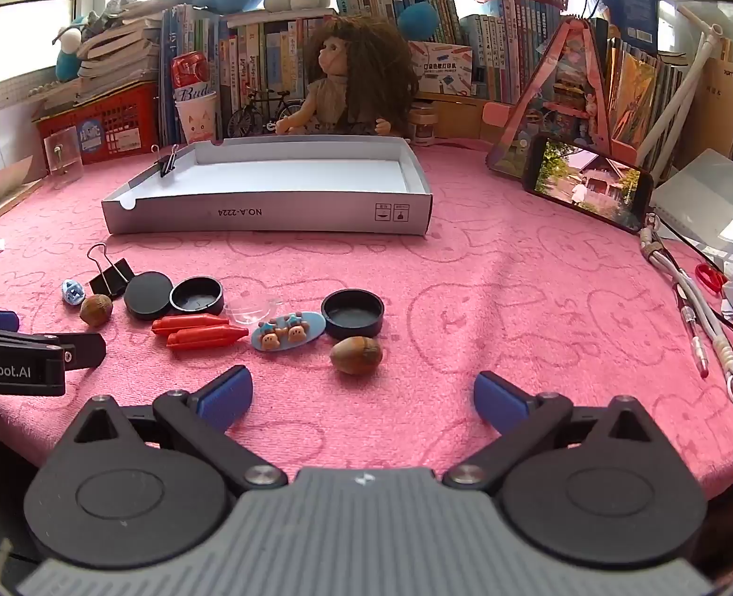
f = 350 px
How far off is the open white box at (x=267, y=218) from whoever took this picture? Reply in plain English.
The distance from the camera to the open white box at (x=267, y=218) is 0.266 m.
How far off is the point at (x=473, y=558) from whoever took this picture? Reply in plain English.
The distance from the camera to the point at (x=473, y=558) is 0.035 m.
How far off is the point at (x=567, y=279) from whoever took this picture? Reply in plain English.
The distance from the camera to the point at (x=567, y=279) is 0.239 m.
